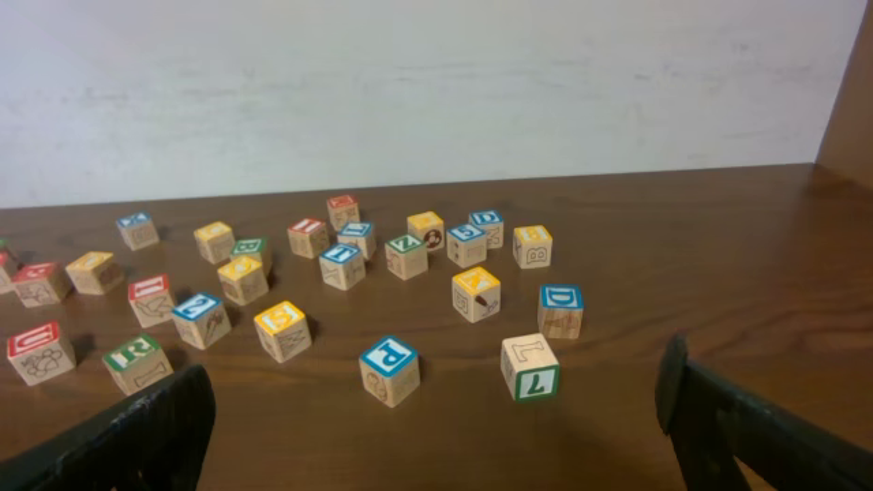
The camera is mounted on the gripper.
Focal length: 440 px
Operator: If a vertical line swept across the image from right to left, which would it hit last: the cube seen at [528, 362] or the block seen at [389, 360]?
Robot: the block
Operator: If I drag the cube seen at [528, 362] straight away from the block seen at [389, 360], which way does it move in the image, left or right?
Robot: right
